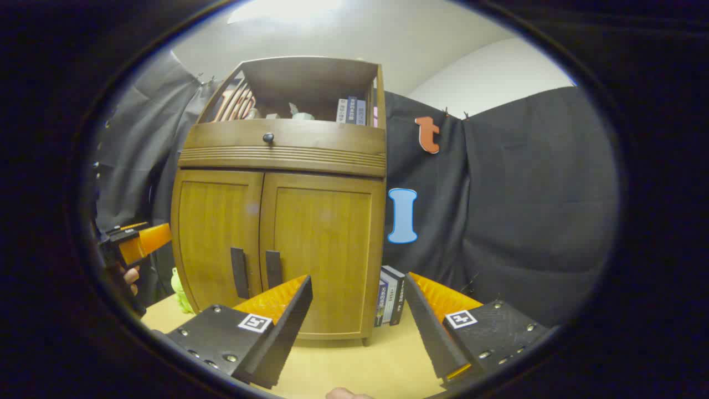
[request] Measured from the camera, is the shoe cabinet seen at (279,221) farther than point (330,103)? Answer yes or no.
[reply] no
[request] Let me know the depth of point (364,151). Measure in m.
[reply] 0.419 m
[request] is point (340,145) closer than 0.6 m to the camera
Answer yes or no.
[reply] yes
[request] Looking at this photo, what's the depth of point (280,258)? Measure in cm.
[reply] 35.9 cm
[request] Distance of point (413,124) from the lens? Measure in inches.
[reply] 43.0 in
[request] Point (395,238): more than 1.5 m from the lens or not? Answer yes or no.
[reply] no
